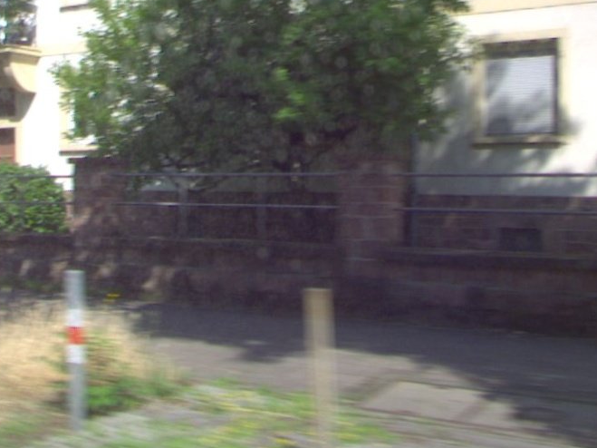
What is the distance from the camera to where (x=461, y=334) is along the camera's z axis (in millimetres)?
8283

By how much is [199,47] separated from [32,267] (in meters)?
3.62

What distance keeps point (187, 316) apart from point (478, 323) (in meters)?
2.86

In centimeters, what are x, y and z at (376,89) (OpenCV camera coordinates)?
(105, -177, 1219)

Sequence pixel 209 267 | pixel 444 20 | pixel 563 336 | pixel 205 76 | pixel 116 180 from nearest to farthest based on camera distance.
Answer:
pixel 563 336 → pixel 209 267 → pixel 116 180 → pixel 444 20 → pixel 205 76

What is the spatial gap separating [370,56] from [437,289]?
4059 mm

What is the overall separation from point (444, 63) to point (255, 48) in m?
2.92

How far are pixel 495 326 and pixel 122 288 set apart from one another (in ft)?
14.2

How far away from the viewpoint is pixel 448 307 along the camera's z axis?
8517 millimetres

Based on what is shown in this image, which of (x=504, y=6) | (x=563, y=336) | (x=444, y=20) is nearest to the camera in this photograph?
(x=563, y=336)

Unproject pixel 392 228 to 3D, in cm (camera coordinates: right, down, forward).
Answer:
(92, 3, 899)

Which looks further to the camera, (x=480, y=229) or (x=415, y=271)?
(x=480, y=229)

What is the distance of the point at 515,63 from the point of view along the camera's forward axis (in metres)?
14.3

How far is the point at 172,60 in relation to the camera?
37.2 feet

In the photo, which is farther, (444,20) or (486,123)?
(486,123)

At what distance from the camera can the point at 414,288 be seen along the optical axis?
8.67 m

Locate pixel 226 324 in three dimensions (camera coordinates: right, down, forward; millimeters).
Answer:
(-721, 937, 8750)

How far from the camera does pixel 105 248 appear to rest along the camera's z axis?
1058 centimetres

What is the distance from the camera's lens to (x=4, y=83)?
64.1 ft

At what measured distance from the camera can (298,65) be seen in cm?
1142

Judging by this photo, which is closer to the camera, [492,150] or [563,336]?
[563,336]

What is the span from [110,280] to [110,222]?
28.6 inches

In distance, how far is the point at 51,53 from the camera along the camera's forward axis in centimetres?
1884
